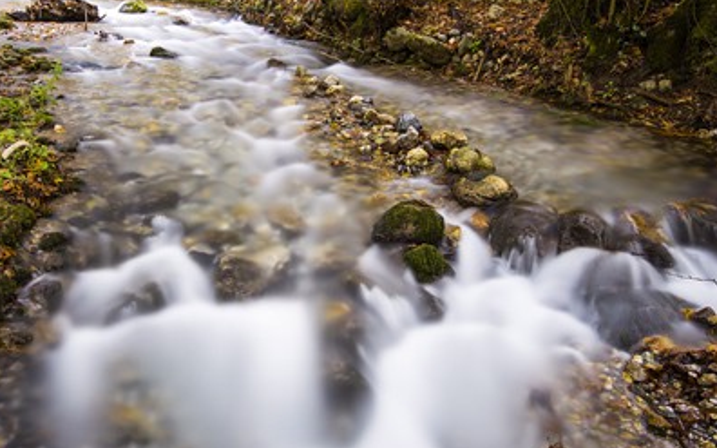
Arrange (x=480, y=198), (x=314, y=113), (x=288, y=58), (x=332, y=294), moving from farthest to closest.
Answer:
(x=288, y=58)
(x=314, y=113)
(x=480, y=198)
(x=332, y=294)

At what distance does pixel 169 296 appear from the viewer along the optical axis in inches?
161

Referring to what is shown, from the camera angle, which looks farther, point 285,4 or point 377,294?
point 285,4

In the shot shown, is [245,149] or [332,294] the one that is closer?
[332,294]

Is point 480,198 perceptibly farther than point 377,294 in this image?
Yes

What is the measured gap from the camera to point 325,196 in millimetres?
5485

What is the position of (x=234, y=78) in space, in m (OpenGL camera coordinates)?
(-2.06, 2.39, -9.23)

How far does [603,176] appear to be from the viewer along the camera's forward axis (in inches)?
234

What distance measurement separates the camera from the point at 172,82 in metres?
8.75

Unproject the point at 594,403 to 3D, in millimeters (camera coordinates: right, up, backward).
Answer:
(1260, -970, -3559)

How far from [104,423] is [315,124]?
4.89m

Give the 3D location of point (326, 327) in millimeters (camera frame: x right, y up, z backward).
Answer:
(-242, -688, -4032)

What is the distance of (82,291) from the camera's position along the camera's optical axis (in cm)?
389

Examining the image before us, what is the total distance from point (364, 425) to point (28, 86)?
20.9 ft

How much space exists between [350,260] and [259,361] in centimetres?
115

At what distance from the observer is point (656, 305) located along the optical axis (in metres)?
4.30

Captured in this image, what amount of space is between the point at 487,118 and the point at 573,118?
0.99 meters

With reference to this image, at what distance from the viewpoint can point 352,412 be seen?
3.58m

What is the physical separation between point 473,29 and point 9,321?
833 cm

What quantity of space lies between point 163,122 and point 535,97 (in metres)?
4.97

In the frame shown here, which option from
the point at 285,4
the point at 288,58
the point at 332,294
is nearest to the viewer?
the point at 332,294

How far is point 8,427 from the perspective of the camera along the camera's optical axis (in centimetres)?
289

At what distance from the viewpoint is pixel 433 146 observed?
256 inches
